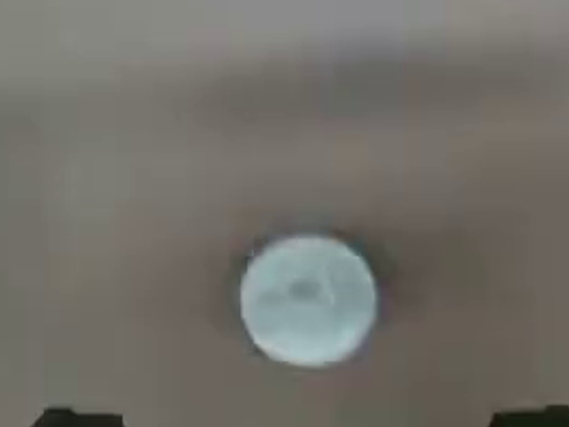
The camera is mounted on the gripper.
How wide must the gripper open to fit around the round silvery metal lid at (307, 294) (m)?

About 0.060 metres, judging by the image.

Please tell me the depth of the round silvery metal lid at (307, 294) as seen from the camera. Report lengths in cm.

Close to 37.6 centimetres.

